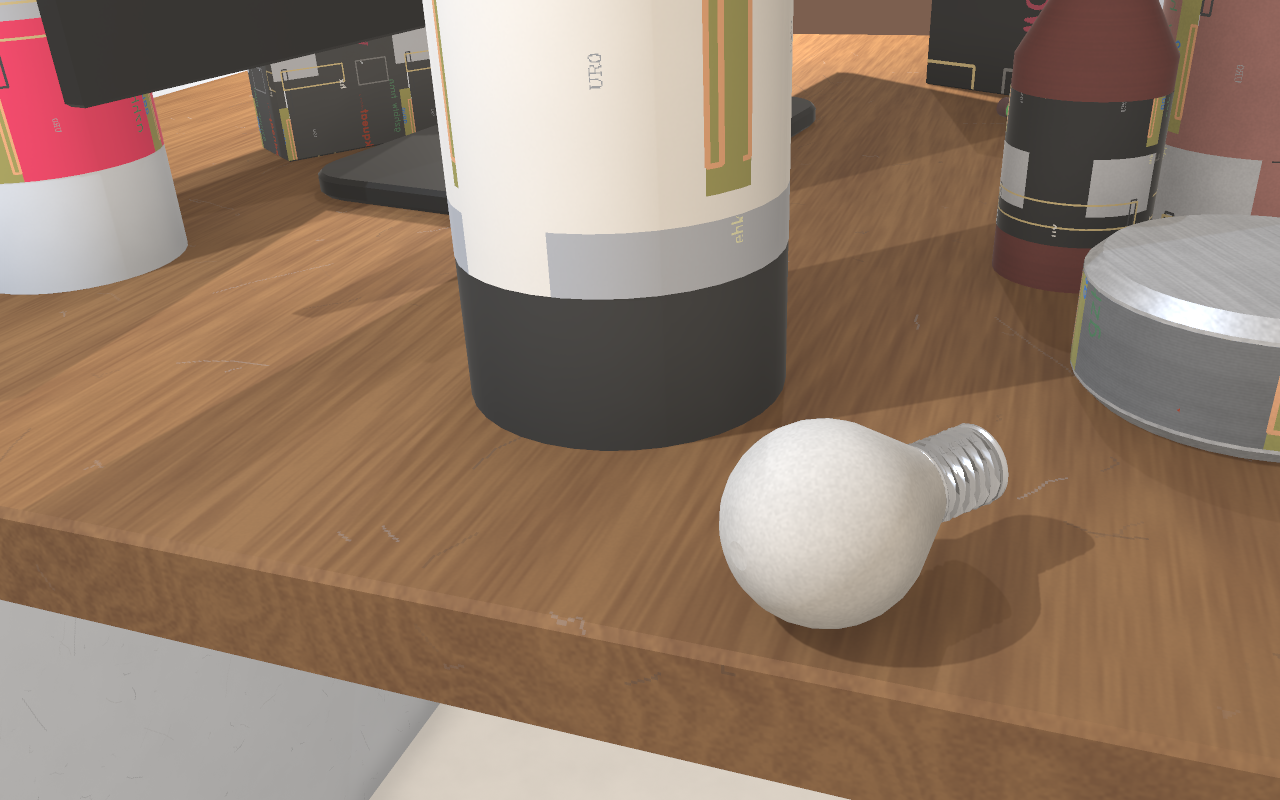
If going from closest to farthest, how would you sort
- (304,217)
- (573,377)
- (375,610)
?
(375,610), (573,377), (304,217)

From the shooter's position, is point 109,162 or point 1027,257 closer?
point 1027,257

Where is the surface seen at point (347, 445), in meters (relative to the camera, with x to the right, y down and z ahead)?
(-0.074, 0.012, 0.278)

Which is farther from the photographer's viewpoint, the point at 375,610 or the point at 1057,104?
the point at 1057,104

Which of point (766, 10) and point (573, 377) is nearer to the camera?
point (766, 10)

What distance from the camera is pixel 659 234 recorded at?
0.245m

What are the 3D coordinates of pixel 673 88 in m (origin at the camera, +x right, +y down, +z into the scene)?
(0.007, -0.066, 0.232)

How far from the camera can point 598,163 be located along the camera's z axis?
0.778 ft

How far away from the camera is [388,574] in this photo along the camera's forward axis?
0.227m

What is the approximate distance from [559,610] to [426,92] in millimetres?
424

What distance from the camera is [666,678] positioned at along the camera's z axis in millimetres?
207

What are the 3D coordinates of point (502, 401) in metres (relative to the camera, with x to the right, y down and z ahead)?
(-0.035, 0.000, 0.278)

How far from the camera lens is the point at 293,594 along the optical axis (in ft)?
0.765

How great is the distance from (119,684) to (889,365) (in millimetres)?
646

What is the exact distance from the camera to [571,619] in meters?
0.211

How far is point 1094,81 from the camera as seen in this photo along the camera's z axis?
319mm

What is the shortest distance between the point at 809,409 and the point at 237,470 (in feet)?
0.475

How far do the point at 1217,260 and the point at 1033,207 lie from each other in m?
0.080

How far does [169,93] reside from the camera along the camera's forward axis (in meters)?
0.726

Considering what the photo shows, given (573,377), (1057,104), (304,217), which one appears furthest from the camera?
(304,217)

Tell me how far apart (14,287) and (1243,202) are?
41.8 cm

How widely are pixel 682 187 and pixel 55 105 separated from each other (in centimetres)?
24.4

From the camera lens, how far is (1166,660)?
0.635 feet
